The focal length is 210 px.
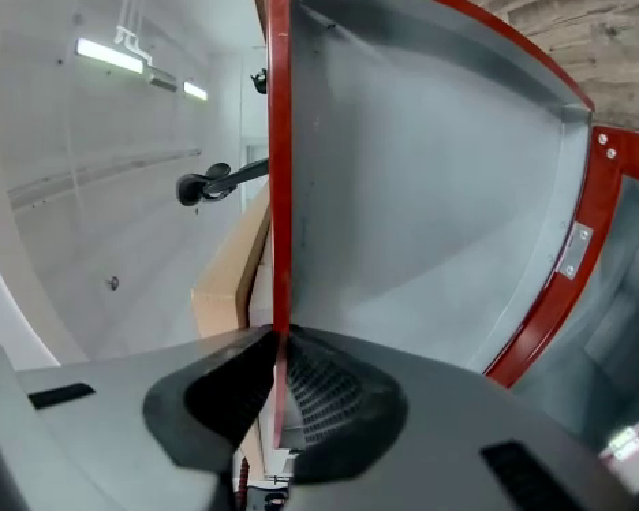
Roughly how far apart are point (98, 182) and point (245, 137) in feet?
13.902

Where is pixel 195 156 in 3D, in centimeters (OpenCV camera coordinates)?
(-346.9, -278.3, 475.1)

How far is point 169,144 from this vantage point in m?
3.415

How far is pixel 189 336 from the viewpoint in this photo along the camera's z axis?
5.127 meters

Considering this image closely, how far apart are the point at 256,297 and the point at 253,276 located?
0.89 inches

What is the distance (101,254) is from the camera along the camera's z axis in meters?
2.069

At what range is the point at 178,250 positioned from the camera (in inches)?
176.36

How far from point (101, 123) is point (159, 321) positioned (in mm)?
4084

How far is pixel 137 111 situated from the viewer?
2.160 m

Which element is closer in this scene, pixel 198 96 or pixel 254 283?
pixel 254 283

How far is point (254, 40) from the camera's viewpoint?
308.4cm

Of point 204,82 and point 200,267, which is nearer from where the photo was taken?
point 204,82

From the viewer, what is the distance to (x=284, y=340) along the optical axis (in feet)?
0.368

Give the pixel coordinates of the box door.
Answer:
(419,172)

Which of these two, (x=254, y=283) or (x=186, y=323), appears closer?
(x=254, y=283)

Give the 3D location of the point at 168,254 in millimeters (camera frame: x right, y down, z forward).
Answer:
(-3475, 76, 4035)

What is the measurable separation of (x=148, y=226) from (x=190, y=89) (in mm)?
3027

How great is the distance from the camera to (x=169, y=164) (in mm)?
3592
